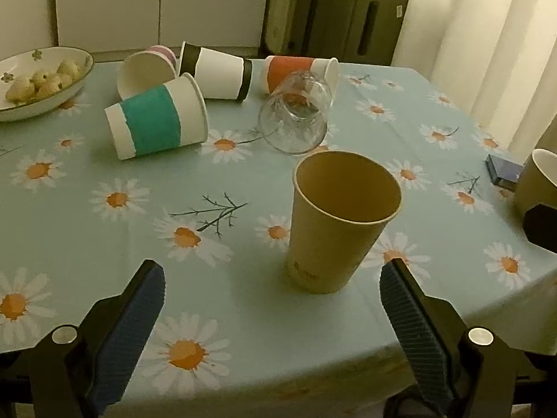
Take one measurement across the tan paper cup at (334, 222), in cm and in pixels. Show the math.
Physical span ≈ 5.8 cm
Edges: (290, 218), (385, 227)
Apparent span = √((385 - 290)² + (227 - 218)²) = 95 px
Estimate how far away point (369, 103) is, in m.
0.518
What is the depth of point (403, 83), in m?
0.611
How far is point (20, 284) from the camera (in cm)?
20.6
